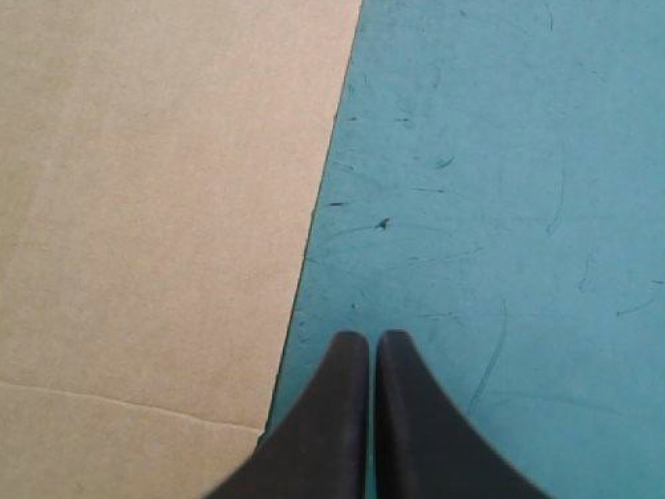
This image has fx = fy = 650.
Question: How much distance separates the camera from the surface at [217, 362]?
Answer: 0.236 meters.

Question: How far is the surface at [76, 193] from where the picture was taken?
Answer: 0.248 meters.

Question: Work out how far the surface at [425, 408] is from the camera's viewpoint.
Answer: 0.091 meters.

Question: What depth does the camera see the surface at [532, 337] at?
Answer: 0.235 meters.

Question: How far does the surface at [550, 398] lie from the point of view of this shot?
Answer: 0.232 meters.

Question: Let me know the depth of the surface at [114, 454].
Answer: 0.232 meters.

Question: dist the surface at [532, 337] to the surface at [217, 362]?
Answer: 0.113 meters.

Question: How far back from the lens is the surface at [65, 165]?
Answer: 0.249 meters.

